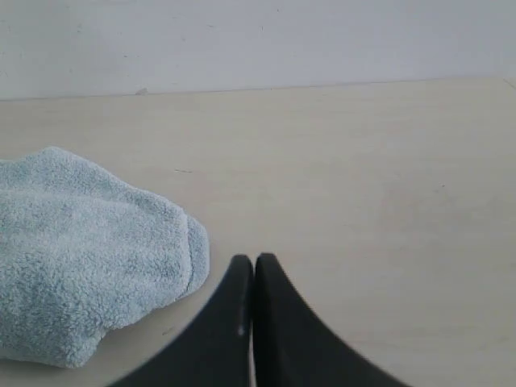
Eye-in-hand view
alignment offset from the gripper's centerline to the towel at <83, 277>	0.107 meters left, 0.076 meters down.
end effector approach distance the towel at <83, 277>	0.114 meters.
